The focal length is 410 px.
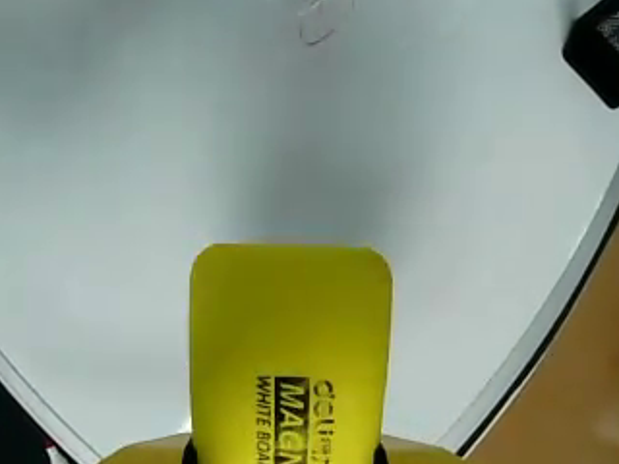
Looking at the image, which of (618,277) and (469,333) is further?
(618,277)

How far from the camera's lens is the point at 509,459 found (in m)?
0.249

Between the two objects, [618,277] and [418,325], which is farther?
[618,277]

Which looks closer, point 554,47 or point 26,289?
point 26,289

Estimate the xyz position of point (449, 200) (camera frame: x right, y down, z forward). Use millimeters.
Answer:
(91, -22, 253)

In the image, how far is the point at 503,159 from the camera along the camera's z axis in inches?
10.29

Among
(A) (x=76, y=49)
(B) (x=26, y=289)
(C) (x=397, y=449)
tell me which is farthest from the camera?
(A) (x=76, y=49)

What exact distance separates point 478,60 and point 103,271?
299mm

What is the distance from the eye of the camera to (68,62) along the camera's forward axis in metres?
0.240

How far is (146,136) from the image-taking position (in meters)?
0.240

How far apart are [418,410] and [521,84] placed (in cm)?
25.0

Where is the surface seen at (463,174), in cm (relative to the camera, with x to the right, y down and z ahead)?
(10.2, -3.9, 25.6)

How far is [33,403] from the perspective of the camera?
21.2cm

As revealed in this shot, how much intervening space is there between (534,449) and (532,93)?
27.6cm

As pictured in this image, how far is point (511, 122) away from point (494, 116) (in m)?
0.015

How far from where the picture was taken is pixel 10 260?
0.222m

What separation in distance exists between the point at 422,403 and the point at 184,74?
26.3 centimetres

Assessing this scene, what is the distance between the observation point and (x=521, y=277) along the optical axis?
0.254 meters

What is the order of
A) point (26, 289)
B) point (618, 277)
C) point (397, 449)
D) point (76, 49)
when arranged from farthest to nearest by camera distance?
point (618, 277)
point (76, 49)
point (26, 289)
point (397, 449)

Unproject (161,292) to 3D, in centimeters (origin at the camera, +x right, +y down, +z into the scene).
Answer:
(-8.8, 3.6, 23.0)

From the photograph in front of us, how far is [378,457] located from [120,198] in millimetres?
213

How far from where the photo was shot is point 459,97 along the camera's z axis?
0.863 ft

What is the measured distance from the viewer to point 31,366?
0.215m
